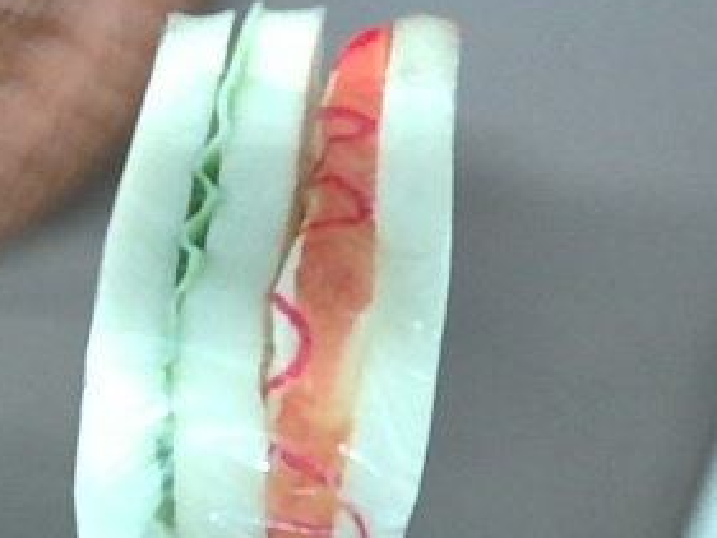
range the point at (409, 294) to the point at (317, 460) (cm): 2.4
measured distance the point at (651, 421) to the point at (611, 151) (cm): 10.2
the sandwich at (271, 421) camera depth (cm): 12.2
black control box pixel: black control box not visible
